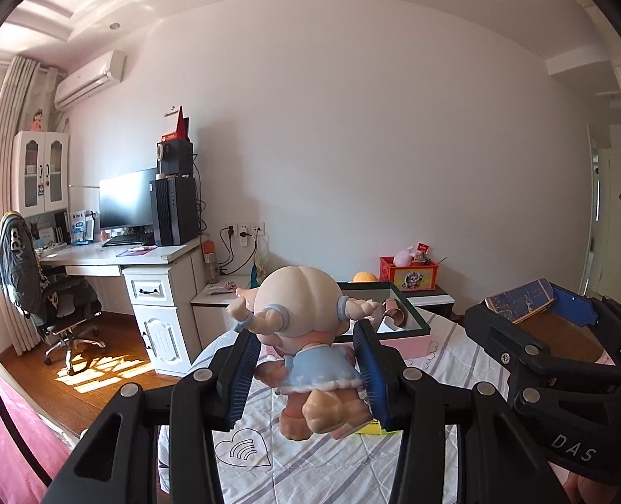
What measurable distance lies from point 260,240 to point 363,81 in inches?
49.34

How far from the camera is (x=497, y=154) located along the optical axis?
1.480 m

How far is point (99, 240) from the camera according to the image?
1511 mm

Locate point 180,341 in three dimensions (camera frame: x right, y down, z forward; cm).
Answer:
(-67.7, 46.5, 115.7)

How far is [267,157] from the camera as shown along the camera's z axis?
1.483 metres

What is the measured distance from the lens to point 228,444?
23.3 cm

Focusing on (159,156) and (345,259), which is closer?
(159,156)

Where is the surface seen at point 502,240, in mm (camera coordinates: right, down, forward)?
(1522, -102, 1621)

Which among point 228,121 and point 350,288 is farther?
point 228,121

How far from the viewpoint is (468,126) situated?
144.2 centimetres

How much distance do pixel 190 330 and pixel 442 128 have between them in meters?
2.031

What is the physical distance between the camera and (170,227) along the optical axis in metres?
1.223

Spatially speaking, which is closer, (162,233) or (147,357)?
(162,233)

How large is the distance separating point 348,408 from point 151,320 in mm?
1380

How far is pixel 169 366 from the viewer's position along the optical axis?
1200 millimetres

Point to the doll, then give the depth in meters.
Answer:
(311,343), 0.097 meters

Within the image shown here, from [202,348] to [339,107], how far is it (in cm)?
169.8

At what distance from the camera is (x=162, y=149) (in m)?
1.153
